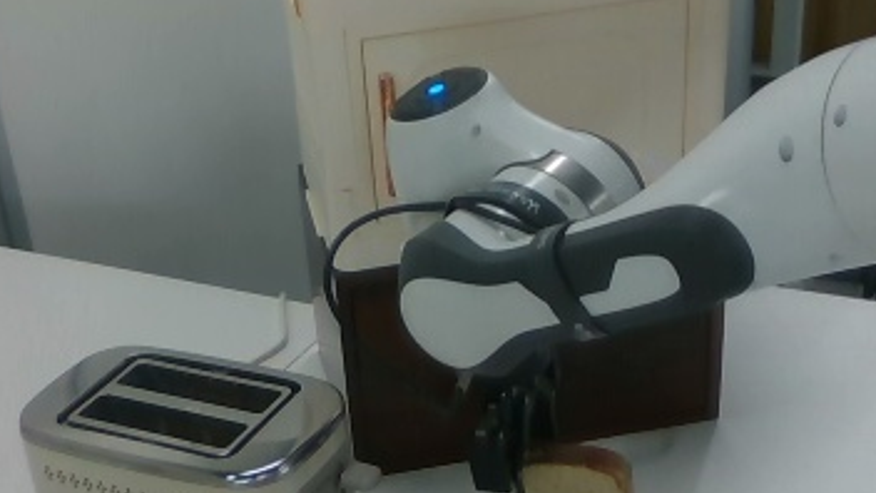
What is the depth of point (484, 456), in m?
1.11
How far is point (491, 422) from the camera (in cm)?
110.6
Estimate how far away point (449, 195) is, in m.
0.98
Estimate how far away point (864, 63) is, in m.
0.71
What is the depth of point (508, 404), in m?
1.11
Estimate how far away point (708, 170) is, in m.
0.77
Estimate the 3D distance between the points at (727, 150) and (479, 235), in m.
0.18
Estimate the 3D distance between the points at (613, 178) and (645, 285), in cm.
15.7
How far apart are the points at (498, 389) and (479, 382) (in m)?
0.01
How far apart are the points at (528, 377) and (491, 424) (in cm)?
4.4
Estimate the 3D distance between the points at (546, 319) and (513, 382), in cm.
23.5
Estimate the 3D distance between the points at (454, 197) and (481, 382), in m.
0.17
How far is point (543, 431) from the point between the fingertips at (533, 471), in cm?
4.1
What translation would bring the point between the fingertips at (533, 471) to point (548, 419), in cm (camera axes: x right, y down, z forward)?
1.3, -4.1, 1.2
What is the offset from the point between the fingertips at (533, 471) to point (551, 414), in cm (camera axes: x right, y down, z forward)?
1.5, -4.5, 0.7
